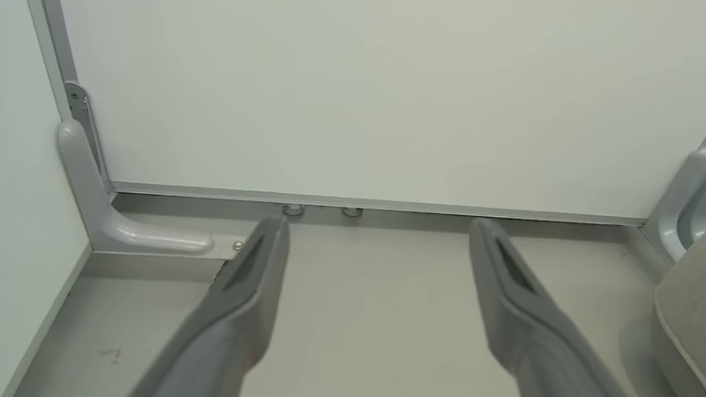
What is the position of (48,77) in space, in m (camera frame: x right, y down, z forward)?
(-0.314, -0.126, 0.464)

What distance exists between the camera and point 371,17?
0.57 m

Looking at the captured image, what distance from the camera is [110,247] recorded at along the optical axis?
0.59 meters

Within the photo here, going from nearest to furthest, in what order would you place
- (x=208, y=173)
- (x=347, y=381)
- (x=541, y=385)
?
(x=541, y=385), (x=347, y=381), (x=208, y=173)

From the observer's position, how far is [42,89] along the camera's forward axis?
456 millimetres

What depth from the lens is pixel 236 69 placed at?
0.60 metres

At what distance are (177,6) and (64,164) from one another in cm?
23.1

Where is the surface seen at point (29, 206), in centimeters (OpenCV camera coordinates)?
(-32.5, 0.8, 45.2)

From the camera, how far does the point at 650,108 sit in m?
0.68

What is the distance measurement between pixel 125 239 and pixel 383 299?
0.37 meters

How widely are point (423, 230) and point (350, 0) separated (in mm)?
433

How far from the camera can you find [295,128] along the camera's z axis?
26.12 inches

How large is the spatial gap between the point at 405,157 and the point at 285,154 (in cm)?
18.7

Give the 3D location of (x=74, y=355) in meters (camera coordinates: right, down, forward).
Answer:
(-0.349, 0.198, 0.557)

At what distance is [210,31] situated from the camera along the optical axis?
572mm

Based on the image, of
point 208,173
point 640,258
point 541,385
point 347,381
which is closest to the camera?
point 541,385

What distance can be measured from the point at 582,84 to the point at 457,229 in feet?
1.09

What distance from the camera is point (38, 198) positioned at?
0.46 meters

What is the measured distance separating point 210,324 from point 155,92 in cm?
61.4

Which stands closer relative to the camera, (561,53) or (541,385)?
(541,385)

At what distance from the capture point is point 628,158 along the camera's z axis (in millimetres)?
736

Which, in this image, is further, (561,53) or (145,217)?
(145,217)

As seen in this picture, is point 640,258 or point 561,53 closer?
point 561,53
